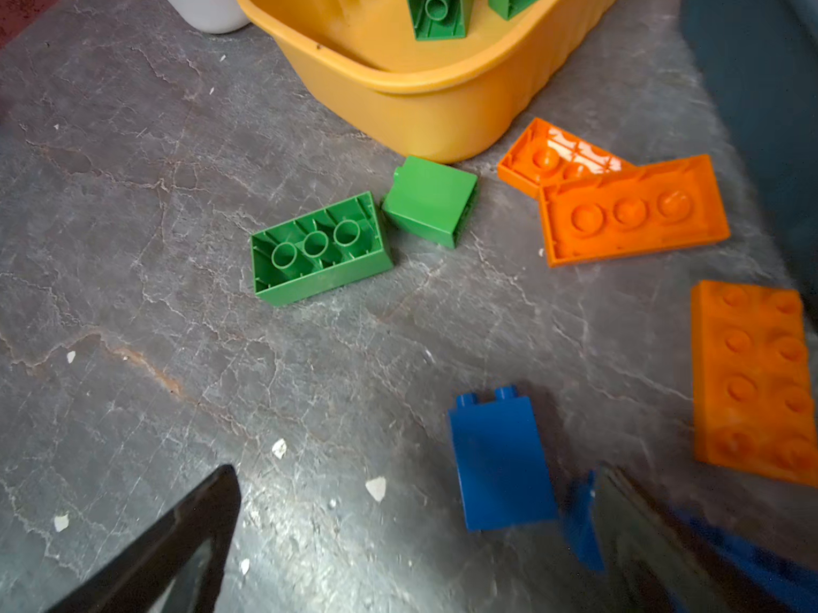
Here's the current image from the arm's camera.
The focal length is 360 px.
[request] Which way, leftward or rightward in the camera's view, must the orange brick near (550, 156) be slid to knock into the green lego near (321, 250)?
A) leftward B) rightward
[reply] A)
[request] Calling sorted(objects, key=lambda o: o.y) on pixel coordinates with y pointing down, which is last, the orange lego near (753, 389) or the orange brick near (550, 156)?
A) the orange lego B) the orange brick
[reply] A)
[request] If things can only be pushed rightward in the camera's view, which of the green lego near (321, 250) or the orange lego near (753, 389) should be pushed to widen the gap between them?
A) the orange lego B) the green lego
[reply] A)
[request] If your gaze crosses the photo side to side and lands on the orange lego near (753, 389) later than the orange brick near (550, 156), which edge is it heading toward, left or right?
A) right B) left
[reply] A)
